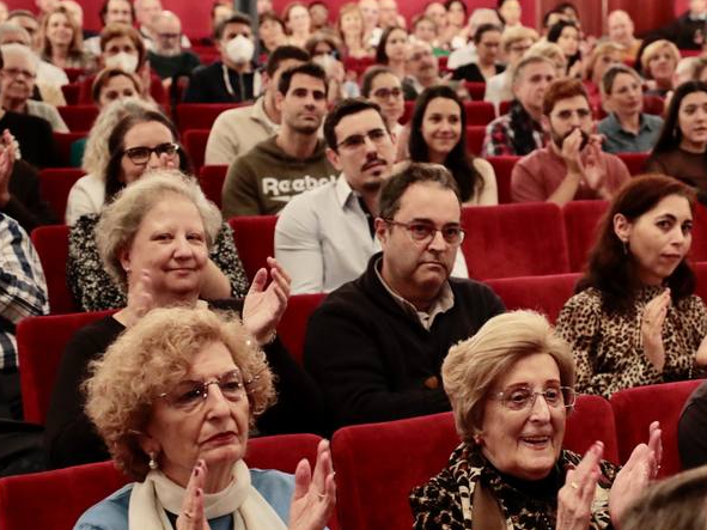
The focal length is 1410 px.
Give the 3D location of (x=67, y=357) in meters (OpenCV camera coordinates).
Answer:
(-0.55, 0.18, 2.85)

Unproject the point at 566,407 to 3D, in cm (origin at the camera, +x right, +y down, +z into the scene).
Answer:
(35, 24, 230)

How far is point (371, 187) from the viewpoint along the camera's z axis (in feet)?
14.2

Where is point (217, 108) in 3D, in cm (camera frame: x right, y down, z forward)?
(-78, -90, 831)

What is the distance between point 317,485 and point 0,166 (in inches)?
112

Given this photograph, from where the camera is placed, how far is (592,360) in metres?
3.36

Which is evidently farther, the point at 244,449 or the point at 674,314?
the point at 674,314

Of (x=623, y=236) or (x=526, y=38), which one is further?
(x=526, y=38)

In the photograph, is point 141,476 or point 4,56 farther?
point 4,56

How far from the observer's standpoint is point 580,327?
3.40 m

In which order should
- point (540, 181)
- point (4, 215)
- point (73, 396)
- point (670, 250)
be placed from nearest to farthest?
1. point (73, 396)
2. point (670, 250)
3. point (4, 215)
4. point (540, 181)

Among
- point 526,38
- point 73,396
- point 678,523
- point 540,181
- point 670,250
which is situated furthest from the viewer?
point 526,38

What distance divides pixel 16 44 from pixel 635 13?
37.9 feet

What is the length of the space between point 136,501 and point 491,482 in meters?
0.55

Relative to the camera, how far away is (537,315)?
2.38 metres

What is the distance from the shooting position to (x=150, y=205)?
10.4ft

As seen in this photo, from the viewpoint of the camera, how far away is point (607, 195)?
17.9ft

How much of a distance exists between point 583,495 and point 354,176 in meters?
2.37

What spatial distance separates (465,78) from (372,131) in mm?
6362

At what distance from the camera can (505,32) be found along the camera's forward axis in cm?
966

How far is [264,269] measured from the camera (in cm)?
306

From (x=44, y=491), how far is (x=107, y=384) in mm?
238

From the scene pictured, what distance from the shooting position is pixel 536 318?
7.76ft
